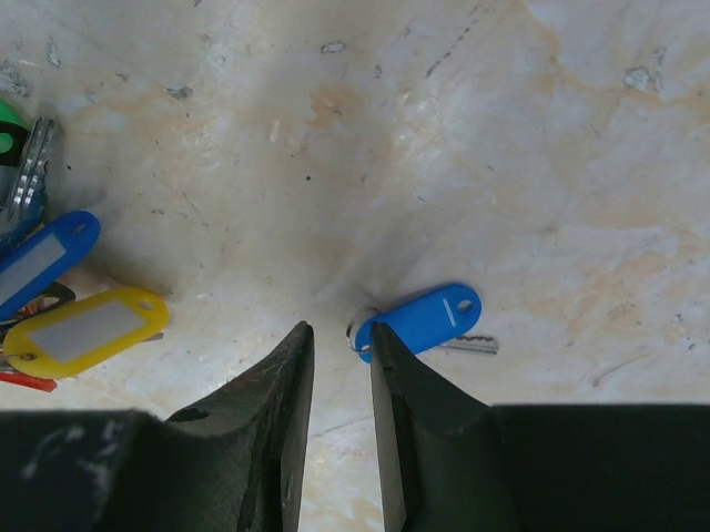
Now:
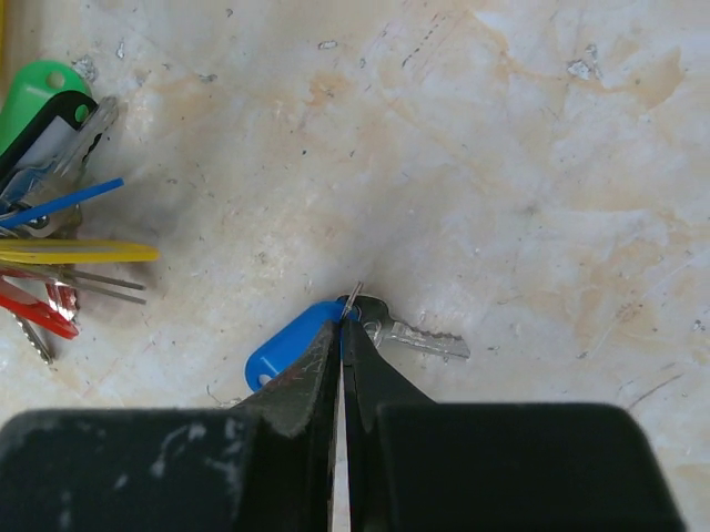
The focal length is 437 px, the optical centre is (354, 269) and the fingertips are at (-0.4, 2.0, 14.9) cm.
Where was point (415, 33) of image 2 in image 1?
[447, 32]
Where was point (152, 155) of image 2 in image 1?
[129, 185]
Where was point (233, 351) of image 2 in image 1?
[248, 356]
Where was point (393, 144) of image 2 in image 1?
[410, 167]
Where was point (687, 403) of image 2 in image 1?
[647, 372]
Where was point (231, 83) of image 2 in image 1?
[211, 98]
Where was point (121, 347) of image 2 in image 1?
[137, 358]
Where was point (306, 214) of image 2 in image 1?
[314, 240]
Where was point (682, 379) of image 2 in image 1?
[650, 356]
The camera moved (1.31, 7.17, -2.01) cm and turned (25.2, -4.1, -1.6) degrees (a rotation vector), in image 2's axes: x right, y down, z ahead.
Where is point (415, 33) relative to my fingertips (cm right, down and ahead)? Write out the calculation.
Match in image 1: (447, 32)
Lens distortion: small
Corrected for the turn = (447, 32) rotated by (-25.2, 4.1, 1.6) degrees = (471, 245)
Shift in y = 245 − 33 = 212 px
Pixels from centre = 245 − 269 = -24 px
Depth = (focal length × move down − pixels from centre × move ahead) / shift = (437 × 7.17 − (-24) × (-2.01)) / 212 = (3133.29 − 48.24) / 212 = 3085.05 / 212 = 14.6 cm
Right of the camera = (x − centre x) × depth / focal length = (415 − 354) × 14.6 / 437 = 2.0 cm
Down from the camera = (y − centre y) × depth / focal length = (33 − 269) × 14.6 / 437 = -7.9 cm
From the fingertips = (right, down, depth) − fingertips = (2.0, -7.9, 14.6) − (-0.4, 2.0, 14.9) = (2.4, -9.9, -0.3) cm
Between the fingers? no
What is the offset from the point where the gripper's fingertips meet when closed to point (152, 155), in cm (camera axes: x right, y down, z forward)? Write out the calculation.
Match in image 1: (129, 185)
Lens distortion: small
Corrected for the turn = (129, 185) rotated by (-25.2, 4.1, 1.6) degrees = (165, 374)
Shift in y = 374 − 155 = 219 px
Pixels from centre = 374 − 269 = 105 px
Depth = (focal length × move down − pixels from centre × move ahead) / shift = (437 × 7.17 − 105 × (-2.01)) / 219 = (3133.29 − (-211.05)) / 219 = 3344.34 / 219 = 15.3 cm
Right of the camera = (x − centre x) × depth / focal length = (152 − 354) × 15.3 / 437 = -7.1 cm
Down from the camera = (y − centre y) × depth / focal length = (155 − 269) × 15.3 / 437 = -4.0 cm
From the fingertips = (right, down, depth) − fingertips = (-7.1, -4.0, 15.3) − (-0.4, 2.0, 14.9) = (-6.7, -6.0, 0.4) cm
Between the fingers? no
